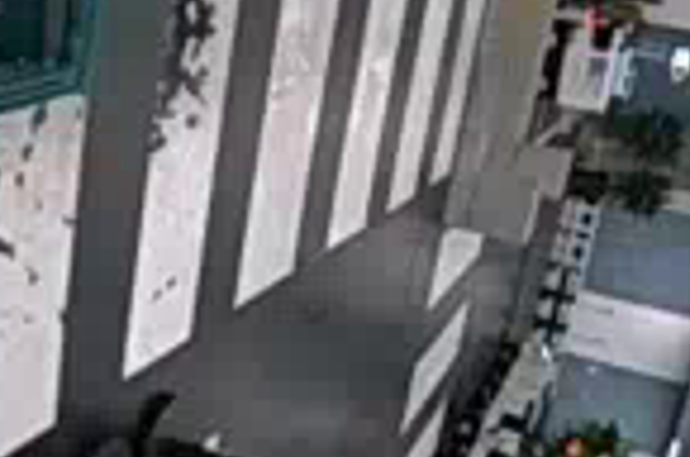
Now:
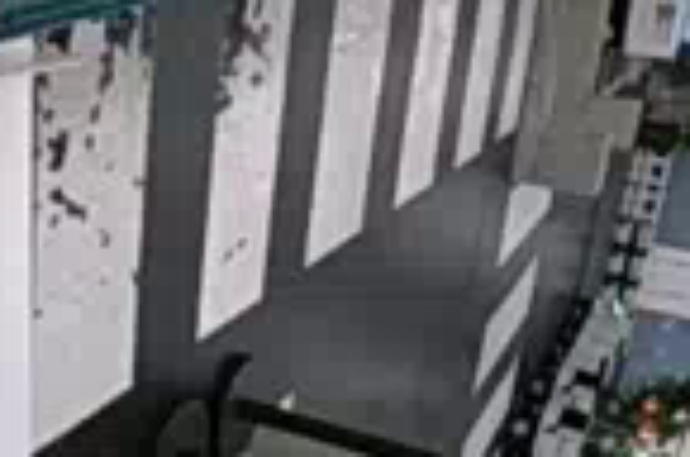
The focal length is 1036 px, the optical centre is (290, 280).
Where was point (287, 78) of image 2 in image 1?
[223, 121]
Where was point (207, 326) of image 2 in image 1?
[133, 364]
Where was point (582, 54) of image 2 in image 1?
[516, 104]
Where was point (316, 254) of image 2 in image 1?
[247, 294]
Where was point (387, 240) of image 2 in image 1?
[319, 281]
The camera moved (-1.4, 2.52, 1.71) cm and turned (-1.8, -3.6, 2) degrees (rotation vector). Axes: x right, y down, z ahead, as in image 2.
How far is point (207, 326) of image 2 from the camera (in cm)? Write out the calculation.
Same point in image 1: (133, 364)
Lens distortion: small
With the camera's turn undone = (133, 364) rotated by (1.8, 3.6, -2) degrees = (202, 335)
Disparity in y = 335 − 326 = 9 px, too small to triangulate
Estimated depth ≈ 277.4 cm
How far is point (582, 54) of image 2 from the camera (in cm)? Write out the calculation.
Same point in image 1: (516, 104)
Lens distortion: small
With the camera's turn undone = (516, 104) rotated by (1.8, 3.6, -2) degrees = (580, 58)
Disparity in y = 58 − 54 = 4 px, too small to triangulate
Estimated depth ≈ 666.4 cm
